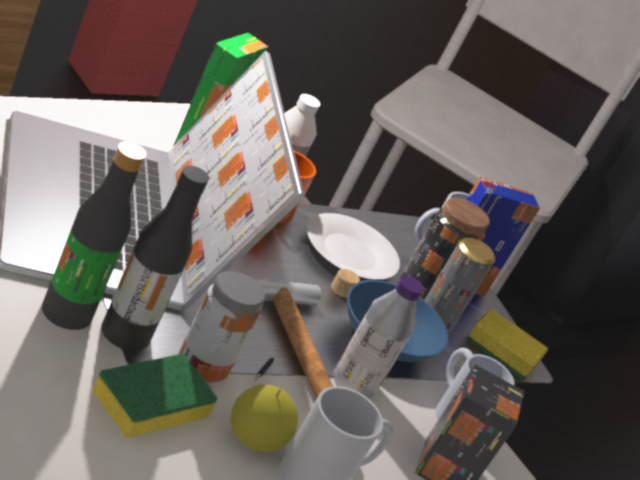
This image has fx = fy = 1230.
the jar located at 223,325 observed depth (centimeters) = 136
real distance the cylinder located at 344,282 to the jar located at 223,325 (centimeters) = 33
depth at the cylinder located at 344,282 (centimeters) = 165
more remote of the mug located at 332,445 and the can located at 460,280 = can
